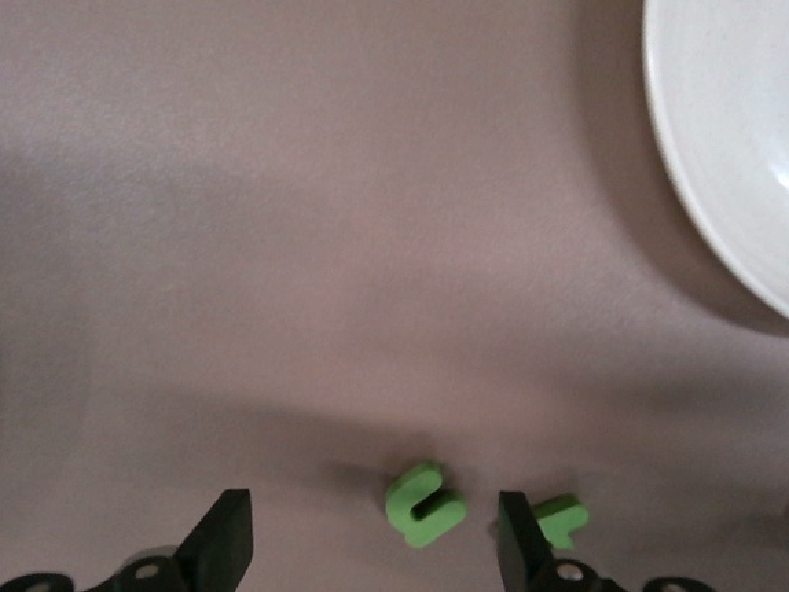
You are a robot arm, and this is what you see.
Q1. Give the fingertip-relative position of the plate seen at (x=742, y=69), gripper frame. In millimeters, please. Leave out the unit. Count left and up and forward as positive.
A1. [-116, +143, +14]

